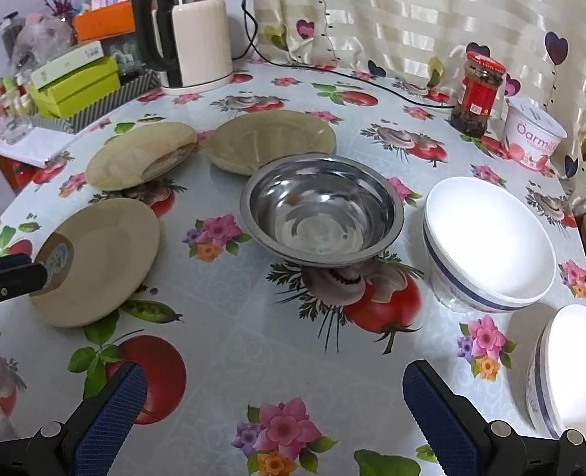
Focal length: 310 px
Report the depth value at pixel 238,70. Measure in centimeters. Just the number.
59.0
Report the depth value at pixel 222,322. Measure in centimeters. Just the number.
21.1
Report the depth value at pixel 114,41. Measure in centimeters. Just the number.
52.9
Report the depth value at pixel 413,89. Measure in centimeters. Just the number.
53.9
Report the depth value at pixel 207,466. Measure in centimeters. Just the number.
14.3
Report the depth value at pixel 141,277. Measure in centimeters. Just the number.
22.0
